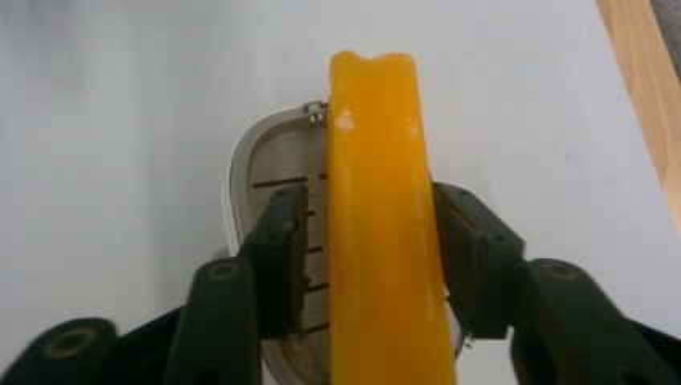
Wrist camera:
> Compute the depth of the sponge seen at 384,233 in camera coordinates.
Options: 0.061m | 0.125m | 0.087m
0.087m
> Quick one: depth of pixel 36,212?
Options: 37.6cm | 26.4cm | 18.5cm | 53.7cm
18.5cm
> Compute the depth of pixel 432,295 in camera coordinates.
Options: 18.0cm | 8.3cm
8.3cm
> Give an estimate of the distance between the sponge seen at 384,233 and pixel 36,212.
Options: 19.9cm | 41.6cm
19.9cm
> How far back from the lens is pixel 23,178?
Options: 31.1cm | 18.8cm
18.8cm
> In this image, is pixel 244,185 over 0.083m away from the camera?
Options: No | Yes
Yes
